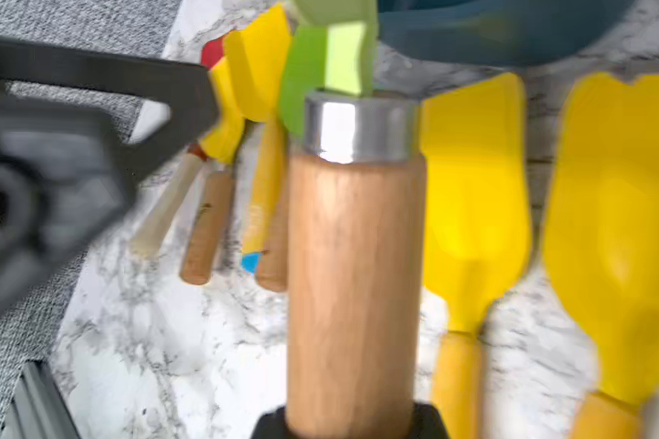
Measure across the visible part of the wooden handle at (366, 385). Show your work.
Actual size ~ 1.9 cm
Endpoints: (288, 384), (412, 387)
Size in pixels = sqrt((412 - 288)**2 + (387 - 384)**2) = 124 px
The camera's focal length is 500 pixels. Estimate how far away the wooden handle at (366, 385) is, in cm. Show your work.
Distance = focal length * actual size / size in pixels = 500 * 1.9 / 124 = 7.7 cm
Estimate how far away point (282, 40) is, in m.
0.379
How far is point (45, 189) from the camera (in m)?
0.077
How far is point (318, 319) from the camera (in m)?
0.074
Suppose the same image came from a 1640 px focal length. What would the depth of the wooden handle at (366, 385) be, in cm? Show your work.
Distance = focal length * actual size / size in pixels = 1640 * 1.9 / 124 = 25.1 cm
